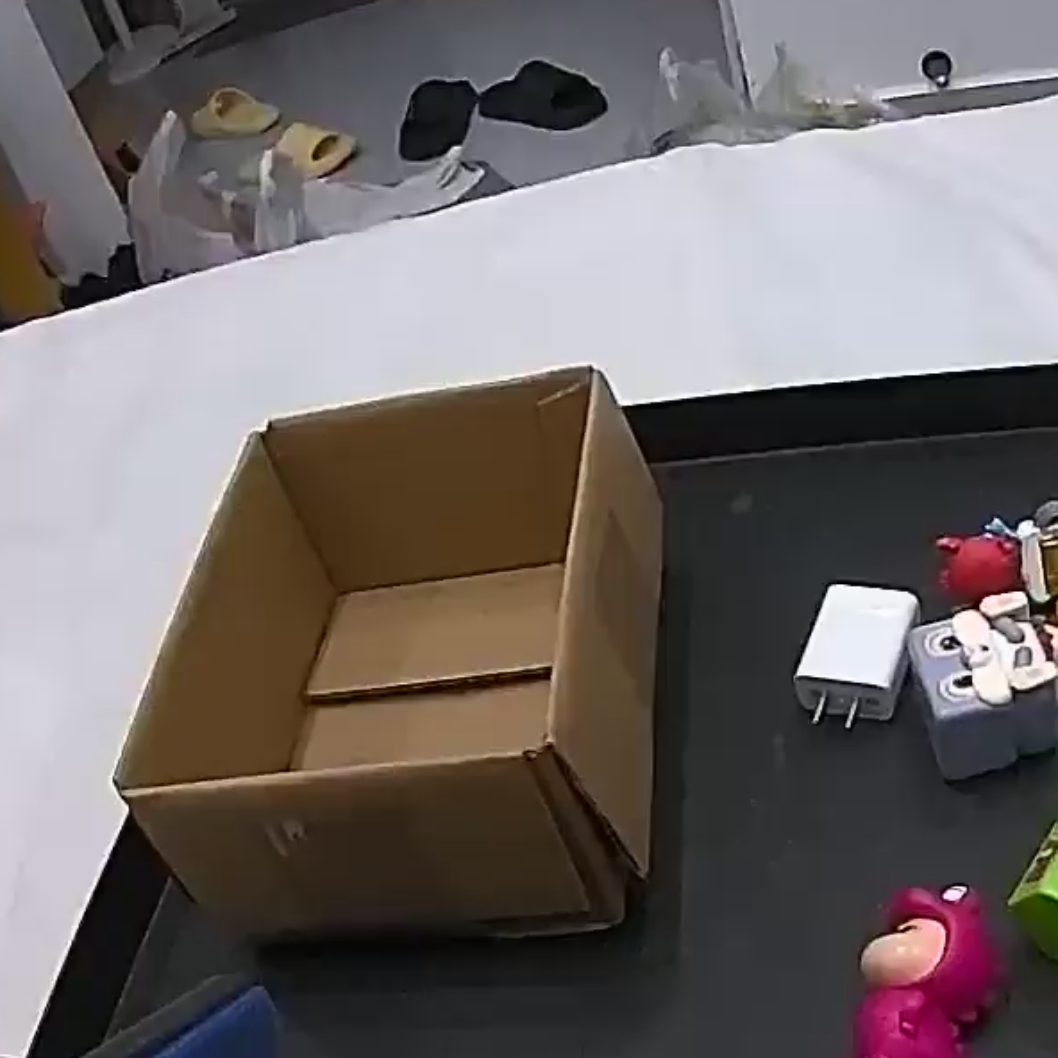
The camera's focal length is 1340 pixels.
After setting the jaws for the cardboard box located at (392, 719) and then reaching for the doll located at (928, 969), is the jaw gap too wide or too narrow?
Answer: too wide
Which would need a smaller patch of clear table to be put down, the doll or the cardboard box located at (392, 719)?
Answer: the doll
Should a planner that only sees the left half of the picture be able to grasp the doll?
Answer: no
